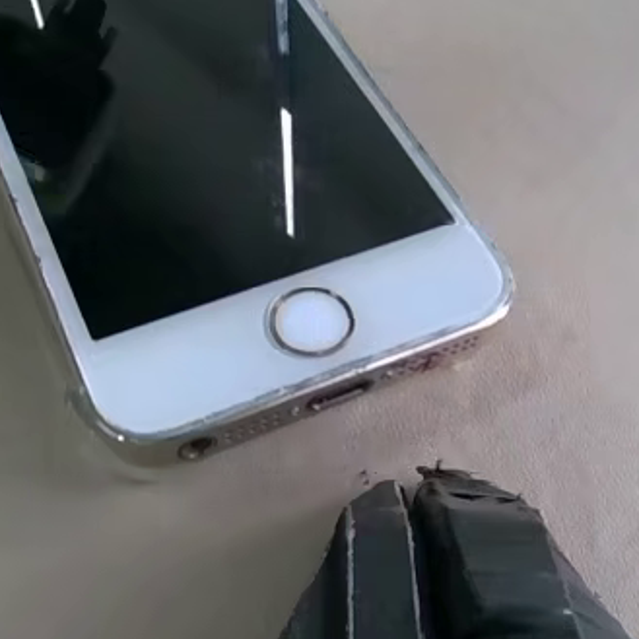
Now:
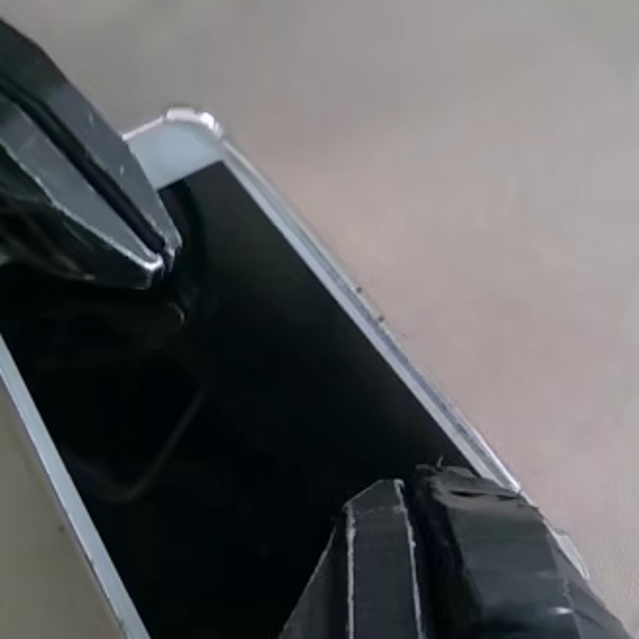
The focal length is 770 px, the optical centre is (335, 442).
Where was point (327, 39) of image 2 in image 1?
out of view
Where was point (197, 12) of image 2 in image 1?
out of view
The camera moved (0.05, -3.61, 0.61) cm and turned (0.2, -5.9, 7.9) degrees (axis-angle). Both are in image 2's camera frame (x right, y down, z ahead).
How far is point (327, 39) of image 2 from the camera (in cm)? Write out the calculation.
In image 1: out of view, so can't triangulate
Depth by eye ≈ 15.4 cm
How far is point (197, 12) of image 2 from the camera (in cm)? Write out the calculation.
In image 1: out of view, so can't triangulate
Depth by eye ≈ 15.9 cm
